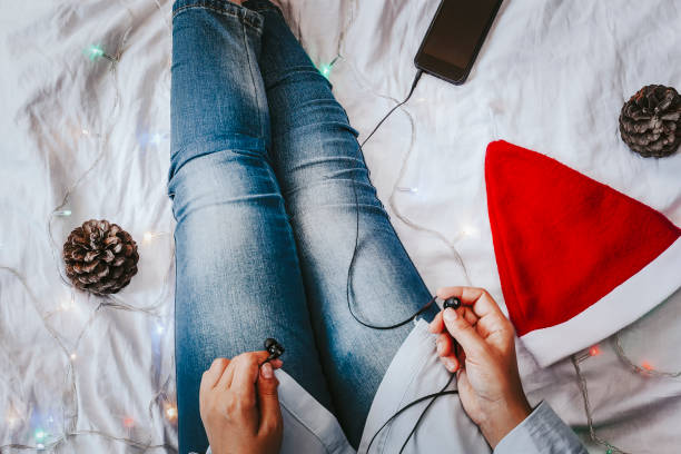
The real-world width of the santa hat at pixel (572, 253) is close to 30.2 centimetres.
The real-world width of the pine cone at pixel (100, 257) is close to 9.9 centimetres.
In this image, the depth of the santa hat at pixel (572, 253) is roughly 66.1 centimetres.
